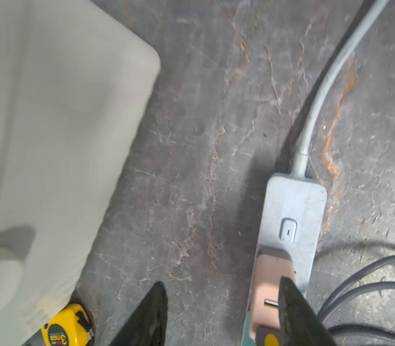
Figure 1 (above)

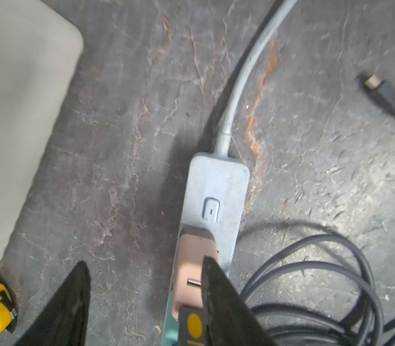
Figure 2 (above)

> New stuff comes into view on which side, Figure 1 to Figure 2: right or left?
Right.
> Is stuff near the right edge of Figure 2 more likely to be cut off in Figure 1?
Yes.
